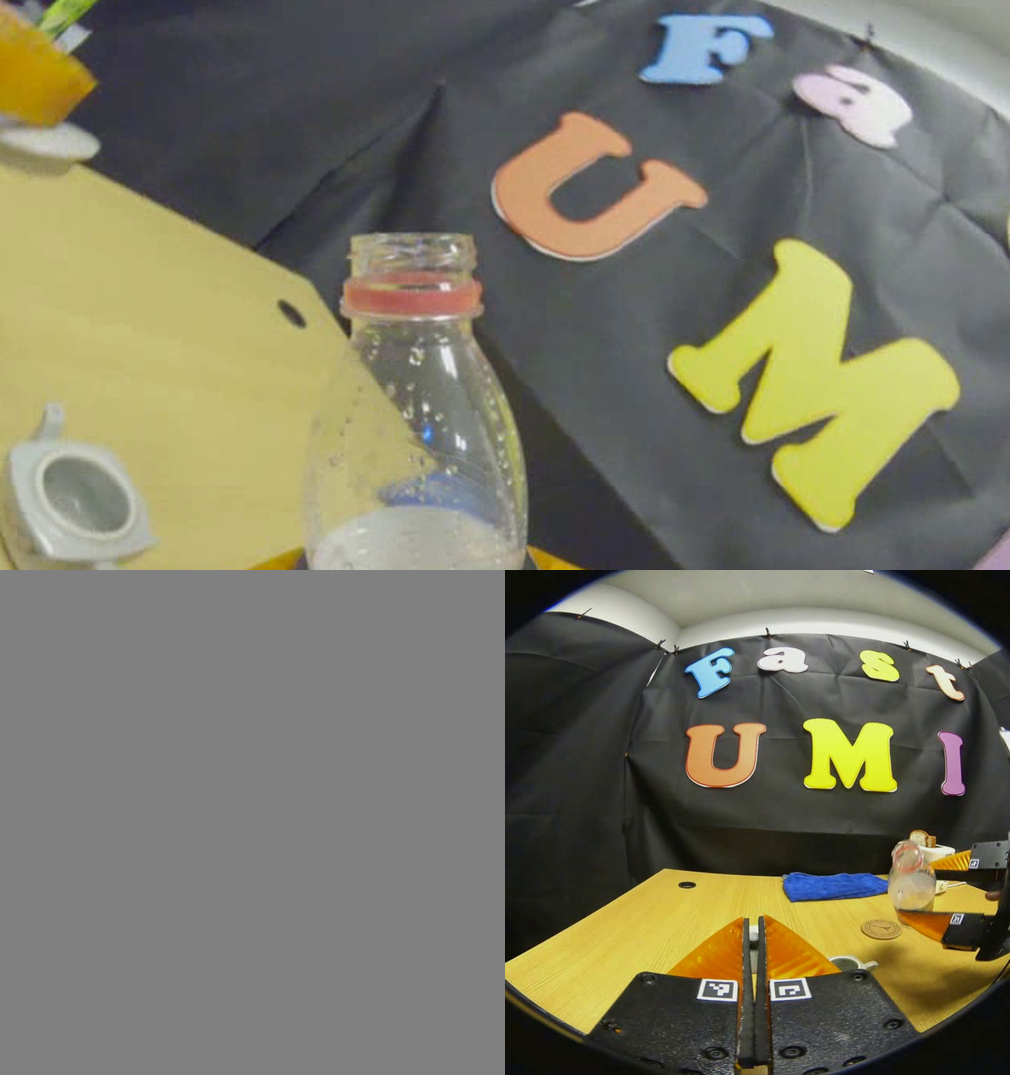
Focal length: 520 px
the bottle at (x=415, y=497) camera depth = 10 cm
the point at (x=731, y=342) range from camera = 68 cm
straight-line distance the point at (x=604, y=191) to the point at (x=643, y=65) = 35 cm
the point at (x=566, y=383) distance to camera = 72 cm
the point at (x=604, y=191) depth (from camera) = 82 cm
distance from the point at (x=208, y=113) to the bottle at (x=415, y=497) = 101 cm
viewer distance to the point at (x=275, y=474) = 34 cm
